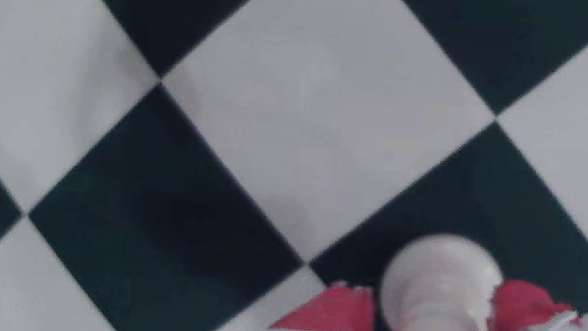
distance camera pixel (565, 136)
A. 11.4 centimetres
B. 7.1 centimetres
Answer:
A
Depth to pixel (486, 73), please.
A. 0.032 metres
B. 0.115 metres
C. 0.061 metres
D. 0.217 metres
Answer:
B
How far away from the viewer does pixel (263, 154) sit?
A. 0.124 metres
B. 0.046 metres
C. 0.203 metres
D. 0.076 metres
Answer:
A
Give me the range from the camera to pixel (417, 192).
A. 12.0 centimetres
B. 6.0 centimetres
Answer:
A
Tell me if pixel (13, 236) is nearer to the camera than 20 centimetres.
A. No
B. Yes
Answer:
B
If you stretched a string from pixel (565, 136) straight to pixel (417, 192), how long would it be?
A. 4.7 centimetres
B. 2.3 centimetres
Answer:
B
